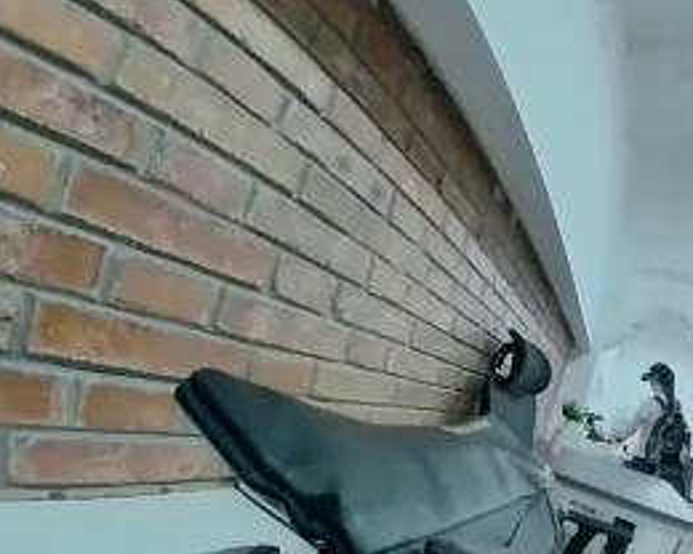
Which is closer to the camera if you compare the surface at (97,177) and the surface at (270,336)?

the surface at (97,177)

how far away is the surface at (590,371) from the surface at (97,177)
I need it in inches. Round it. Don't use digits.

one hundred ten inches

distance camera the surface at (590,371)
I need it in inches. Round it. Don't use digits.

ninety-two inches

